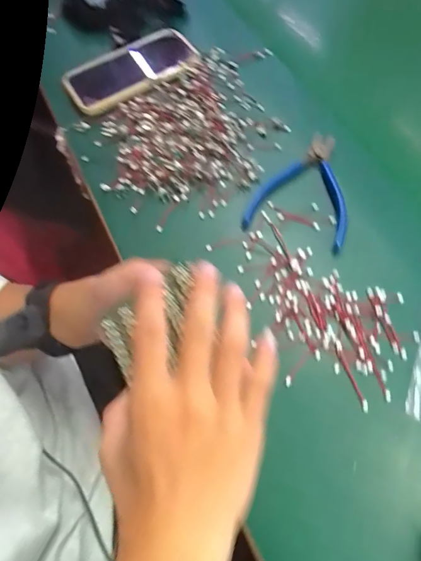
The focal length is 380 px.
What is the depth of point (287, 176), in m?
0.405
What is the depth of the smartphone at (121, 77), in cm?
50.7
